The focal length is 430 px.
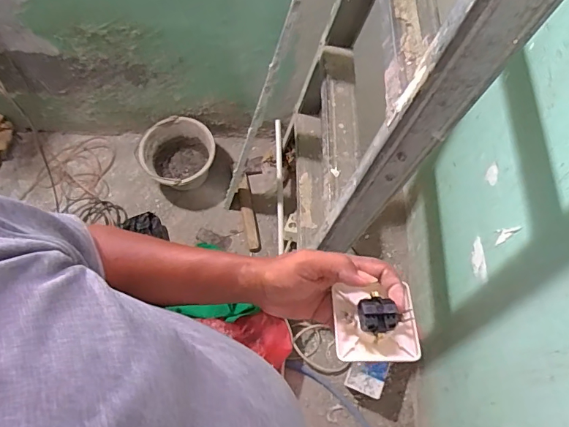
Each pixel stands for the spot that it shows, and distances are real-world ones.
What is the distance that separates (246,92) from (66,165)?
793mm

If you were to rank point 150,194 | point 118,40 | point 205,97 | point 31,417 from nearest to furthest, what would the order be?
point 31,417
point 118,40
point 205,97
point 150,194

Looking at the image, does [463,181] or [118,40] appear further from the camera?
[118,40]

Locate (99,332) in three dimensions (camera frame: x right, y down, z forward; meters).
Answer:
(-0.110, 0.071, 0.258)

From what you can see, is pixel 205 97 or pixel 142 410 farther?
pixel 205 97

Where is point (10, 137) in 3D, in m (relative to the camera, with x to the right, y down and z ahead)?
(-1.073, -0.297, 1.698)

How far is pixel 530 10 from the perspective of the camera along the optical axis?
15.20 inches

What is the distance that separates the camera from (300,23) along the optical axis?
115.1 cm

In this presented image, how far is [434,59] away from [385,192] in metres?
0.287

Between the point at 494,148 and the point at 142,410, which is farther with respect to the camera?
the point at 494,148

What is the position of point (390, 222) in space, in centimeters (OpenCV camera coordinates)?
(37.7, 3.2, 153.5)

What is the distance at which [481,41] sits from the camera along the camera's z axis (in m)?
0.419

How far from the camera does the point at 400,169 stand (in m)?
0.642

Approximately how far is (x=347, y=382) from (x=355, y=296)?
909 mm

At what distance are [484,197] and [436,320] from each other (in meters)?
0.411

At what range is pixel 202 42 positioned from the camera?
1226mm

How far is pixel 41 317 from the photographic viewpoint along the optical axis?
0.238 m

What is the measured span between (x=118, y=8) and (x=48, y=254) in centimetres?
107.2

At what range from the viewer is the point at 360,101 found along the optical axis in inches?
52.01

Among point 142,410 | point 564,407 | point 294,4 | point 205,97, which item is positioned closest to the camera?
point 142,410

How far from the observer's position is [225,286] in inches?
18.08

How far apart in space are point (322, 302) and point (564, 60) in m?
0.516

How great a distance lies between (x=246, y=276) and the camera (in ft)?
1.472
